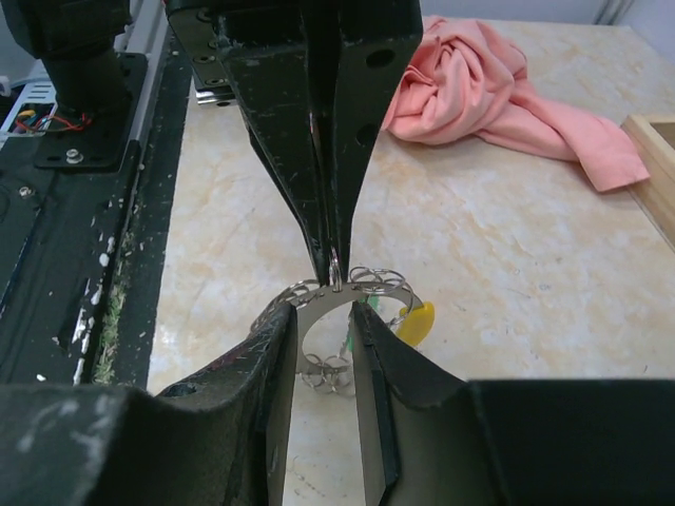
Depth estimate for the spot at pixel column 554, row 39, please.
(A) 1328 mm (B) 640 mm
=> B
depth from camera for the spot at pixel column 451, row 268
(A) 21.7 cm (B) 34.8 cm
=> B
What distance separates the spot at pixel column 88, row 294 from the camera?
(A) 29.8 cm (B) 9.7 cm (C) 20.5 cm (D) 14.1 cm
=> A
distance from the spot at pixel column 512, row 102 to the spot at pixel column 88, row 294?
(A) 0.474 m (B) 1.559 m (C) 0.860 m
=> A
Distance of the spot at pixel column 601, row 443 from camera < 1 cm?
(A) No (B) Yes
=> A
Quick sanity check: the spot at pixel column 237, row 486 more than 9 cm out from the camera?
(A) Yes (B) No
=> B
